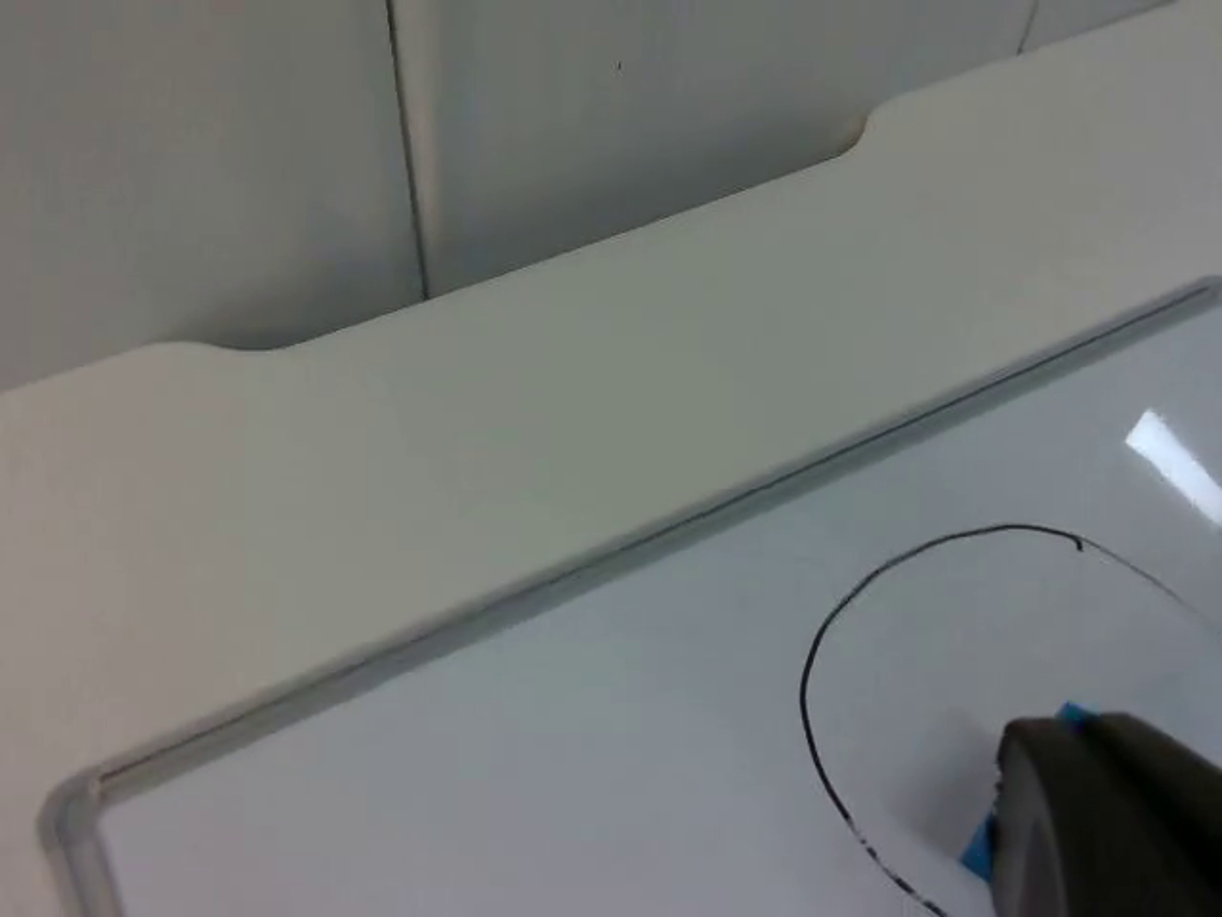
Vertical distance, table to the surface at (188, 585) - 0.0 cm
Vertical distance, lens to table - 40.0 cm
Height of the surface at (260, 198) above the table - 5.0 cm
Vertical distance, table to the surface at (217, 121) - 9.5 cm
